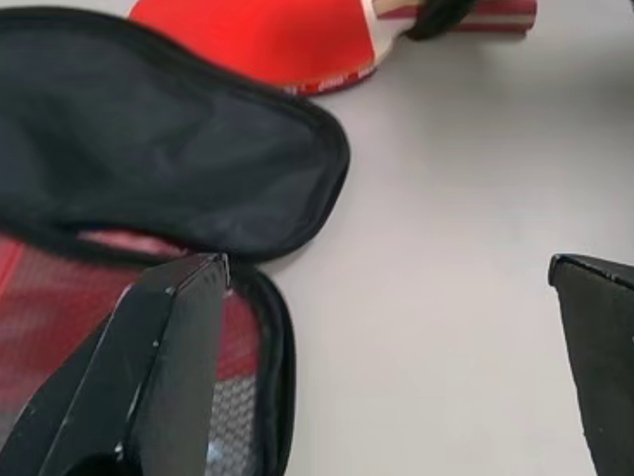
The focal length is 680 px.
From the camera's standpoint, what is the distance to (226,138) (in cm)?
35.6

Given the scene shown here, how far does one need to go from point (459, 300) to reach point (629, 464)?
21.1cm

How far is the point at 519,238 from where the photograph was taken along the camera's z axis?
31.4 cm

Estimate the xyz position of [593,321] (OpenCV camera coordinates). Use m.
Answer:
(0.037, 0.011, 0.090)

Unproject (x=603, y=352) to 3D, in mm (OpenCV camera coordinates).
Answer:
(37, 15, 86)

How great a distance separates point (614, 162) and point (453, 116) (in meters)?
0.088

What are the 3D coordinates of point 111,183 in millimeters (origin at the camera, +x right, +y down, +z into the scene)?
(-98, -26, 325)

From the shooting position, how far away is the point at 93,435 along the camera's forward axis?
0.203 ft

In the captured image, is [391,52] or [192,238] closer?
[192,238]

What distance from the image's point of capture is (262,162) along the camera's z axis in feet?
1.131

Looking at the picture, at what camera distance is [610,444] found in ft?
0.274

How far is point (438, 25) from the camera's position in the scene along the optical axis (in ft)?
1.342

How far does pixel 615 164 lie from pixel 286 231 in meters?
0.175

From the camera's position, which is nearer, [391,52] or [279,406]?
[279,406]

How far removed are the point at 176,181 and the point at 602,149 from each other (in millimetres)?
221

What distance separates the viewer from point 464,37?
42.7cm

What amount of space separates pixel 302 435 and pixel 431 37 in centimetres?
27.4

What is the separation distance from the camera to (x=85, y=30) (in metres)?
0.413

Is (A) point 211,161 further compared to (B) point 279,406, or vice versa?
(A) point 211,161

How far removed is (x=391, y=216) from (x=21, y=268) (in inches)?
6.45

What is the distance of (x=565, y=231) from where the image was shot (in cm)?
31.7
